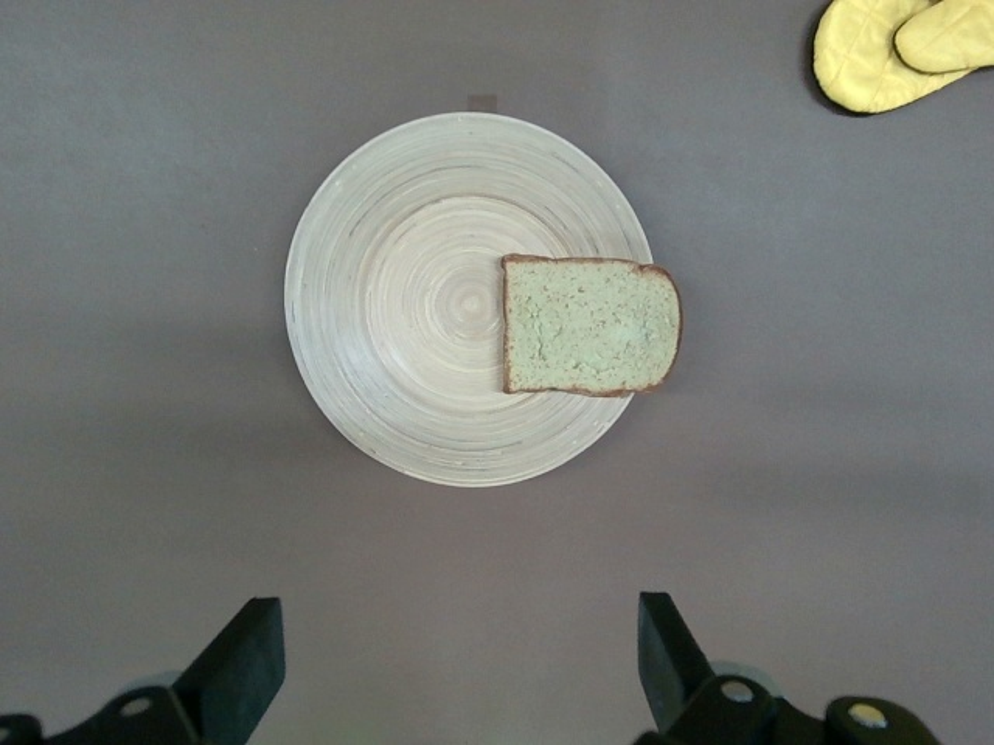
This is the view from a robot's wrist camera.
Question: Along the gripper's pointing direction, would the plate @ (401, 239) lie beyond a 26 inches advance? Return a boolean.
Answer: False

Question: The bread @ (592, 325): how far in front of the fingers, along the direction the hand points?
Answer: 12.9 inches.

Question: Which direction, left or right, aligns the end effector with the bread @ (592, 325)?
Answer: Right.

Question: What left-right and up-down translation of the end effector aligns it with the plate, leaving depth alone?
Answer: 2.9 inches to the left, 5.8 inches up.

Question: What's the image-vertical offset of the bread @ (592, 325) from the gripper's line in the wrist camera?
Answer: 3.0 inches up.

